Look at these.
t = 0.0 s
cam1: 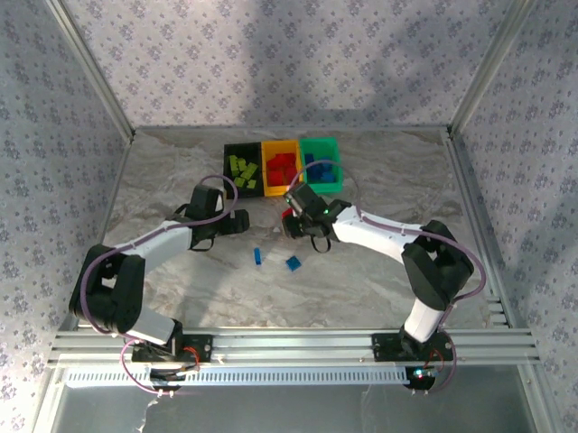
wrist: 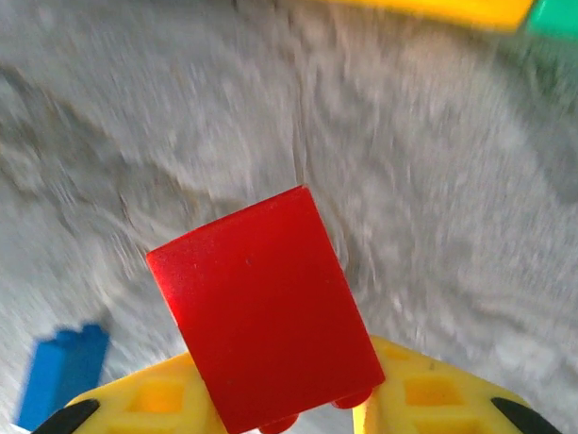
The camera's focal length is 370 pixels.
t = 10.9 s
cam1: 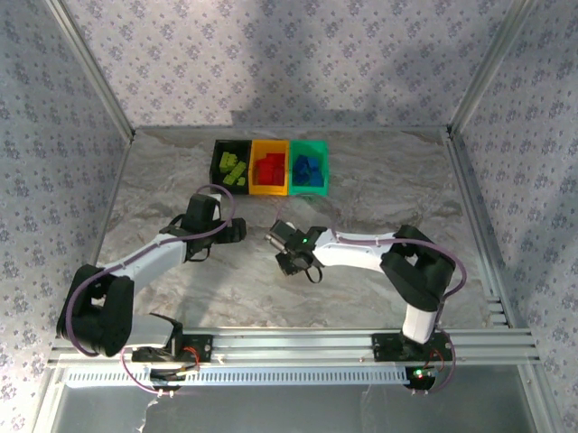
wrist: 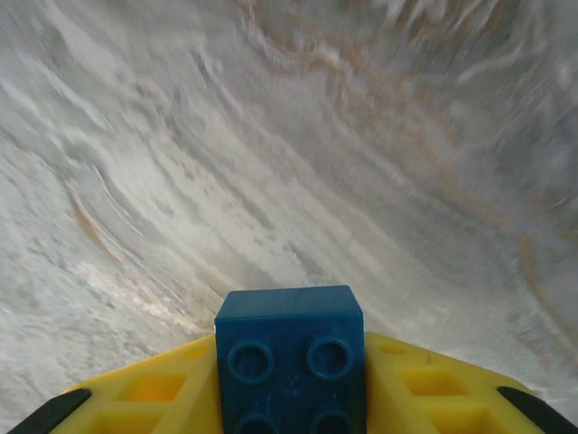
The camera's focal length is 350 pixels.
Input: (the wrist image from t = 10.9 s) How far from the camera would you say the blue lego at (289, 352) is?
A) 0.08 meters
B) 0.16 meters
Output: A
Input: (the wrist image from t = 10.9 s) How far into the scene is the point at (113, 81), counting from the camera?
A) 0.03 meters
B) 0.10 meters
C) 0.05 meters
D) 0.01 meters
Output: B
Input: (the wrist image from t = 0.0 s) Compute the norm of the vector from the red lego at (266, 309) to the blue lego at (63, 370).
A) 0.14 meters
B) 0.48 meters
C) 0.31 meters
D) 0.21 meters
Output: A
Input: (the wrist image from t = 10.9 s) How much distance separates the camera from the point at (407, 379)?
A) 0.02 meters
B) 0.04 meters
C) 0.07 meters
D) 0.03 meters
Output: C
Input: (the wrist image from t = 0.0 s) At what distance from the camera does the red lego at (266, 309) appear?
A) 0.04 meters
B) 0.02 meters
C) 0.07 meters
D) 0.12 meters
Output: C
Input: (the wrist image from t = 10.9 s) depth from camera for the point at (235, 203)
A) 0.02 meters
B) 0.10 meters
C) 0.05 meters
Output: B
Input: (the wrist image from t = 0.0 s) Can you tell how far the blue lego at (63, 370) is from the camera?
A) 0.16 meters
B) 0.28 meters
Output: A
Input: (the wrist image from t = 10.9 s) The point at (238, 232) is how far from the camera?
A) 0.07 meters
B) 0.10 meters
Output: B
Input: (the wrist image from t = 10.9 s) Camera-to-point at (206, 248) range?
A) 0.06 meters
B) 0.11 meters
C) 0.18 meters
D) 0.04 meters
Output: B
